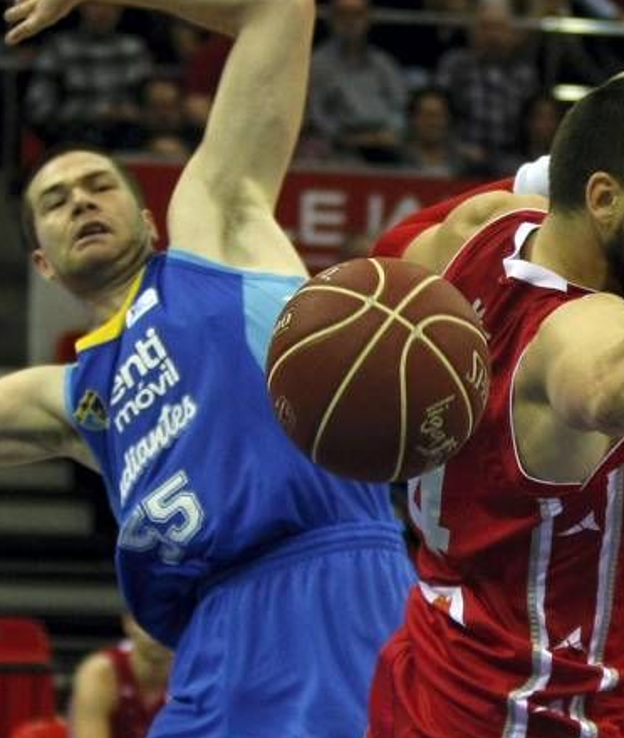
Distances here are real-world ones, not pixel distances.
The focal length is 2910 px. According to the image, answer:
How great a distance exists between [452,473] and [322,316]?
315 millimetres

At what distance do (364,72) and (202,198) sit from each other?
1009 centimetres

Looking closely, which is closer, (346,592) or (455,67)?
(346,592)

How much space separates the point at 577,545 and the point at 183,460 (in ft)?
3.34

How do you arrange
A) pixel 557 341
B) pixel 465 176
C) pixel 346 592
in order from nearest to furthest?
pixel 557 341 → pixel 346 592 → pixel 465 176

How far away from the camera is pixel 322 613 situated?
4989 mm

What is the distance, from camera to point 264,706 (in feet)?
16.2

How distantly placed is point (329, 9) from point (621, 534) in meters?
11.3

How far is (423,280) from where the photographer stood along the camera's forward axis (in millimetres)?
4234

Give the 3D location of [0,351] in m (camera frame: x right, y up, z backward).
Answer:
(-1.56, 0.09, -14.66)

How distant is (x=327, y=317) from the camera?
417 centimetres

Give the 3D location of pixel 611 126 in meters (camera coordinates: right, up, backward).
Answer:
(0.42, 0.34, -4.14)

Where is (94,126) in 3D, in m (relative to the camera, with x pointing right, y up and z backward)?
(-1.07, 1.19, -14.47)

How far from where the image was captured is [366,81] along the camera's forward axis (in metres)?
15.2

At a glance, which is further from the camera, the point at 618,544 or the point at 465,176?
the point at 465,176

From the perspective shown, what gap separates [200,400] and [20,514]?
31.0ft

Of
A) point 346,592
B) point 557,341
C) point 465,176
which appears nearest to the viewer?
point 557,341

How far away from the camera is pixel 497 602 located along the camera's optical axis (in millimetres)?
4249

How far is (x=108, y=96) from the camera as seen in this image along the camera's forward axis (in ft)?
48.2

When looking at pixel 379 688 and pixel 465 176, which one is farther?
pixel 465 176

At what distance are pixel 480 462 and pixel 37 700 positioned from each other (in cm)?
744

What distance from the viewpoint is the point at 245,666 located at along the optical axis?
497cm

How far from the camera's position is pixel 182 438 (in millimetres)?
5006
